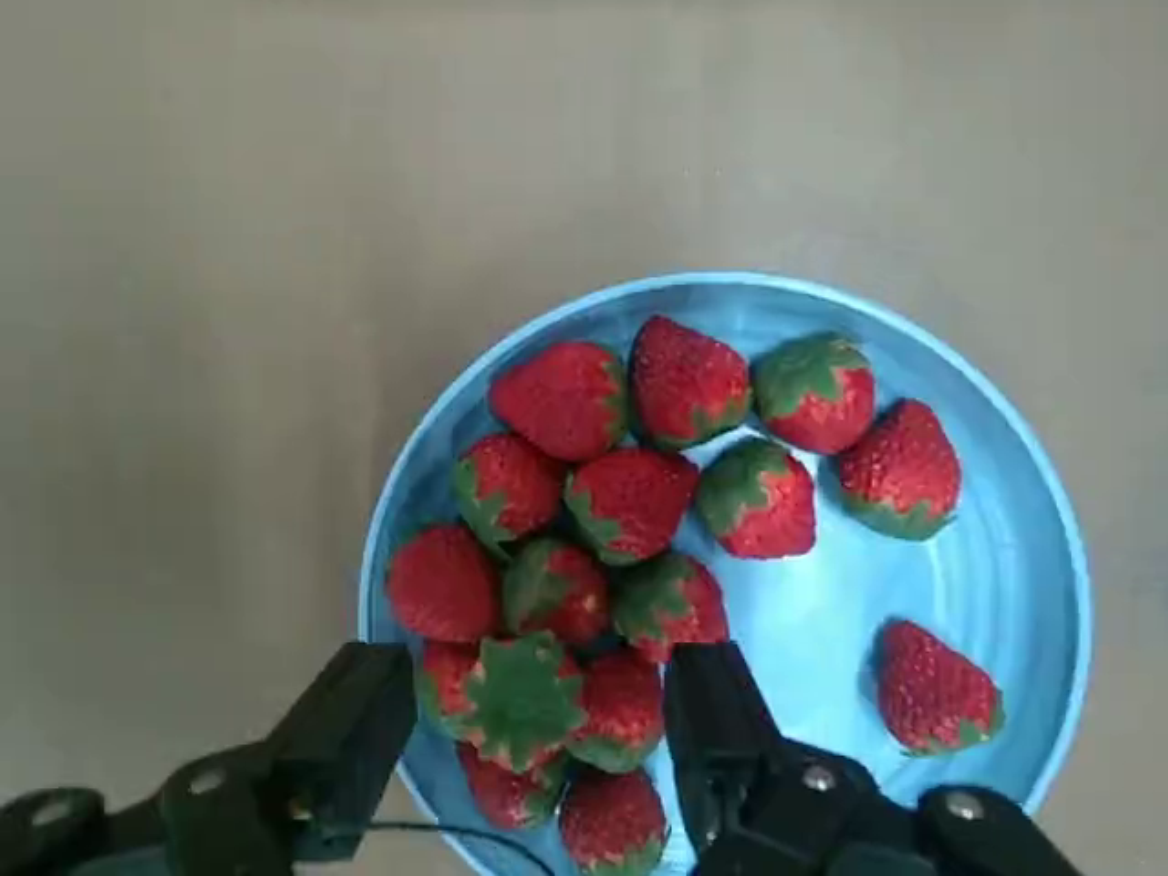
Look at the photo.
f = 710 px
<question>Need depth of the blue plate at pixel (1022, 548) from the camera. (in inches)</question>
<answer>7.6 inches</answer>
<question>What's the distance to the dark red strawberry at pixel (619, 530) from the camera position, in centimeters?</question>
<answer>18.3 centimeters</answer>
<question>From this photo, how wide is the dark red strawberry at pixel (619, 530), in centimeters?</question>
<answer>3.6 centimeters</answer>
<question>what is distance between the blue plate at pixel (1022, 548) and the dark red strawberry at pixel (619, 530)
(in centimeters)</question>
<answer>11.2 centimeters</answer>
